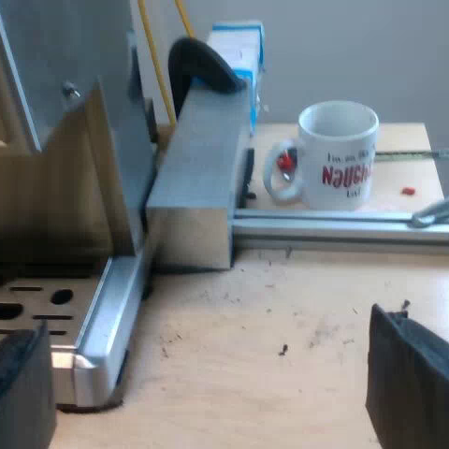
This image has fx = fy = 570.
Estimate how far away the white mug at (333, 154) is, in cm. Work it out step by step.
Physical size ~ 10.4 cm
Opposite edges: (273, 147), (372, 159)
Size in the image = sqrt((372 - 273)**2 + (159 - 147)**2) = 100 px
Depth = focal length * physical size / size in the image = 570 * 10.4 / 100 = 59.3 cm
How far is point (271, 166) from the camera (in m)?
0.603
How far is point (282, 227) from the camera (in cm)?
57.1
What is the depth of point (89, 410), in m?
0.458
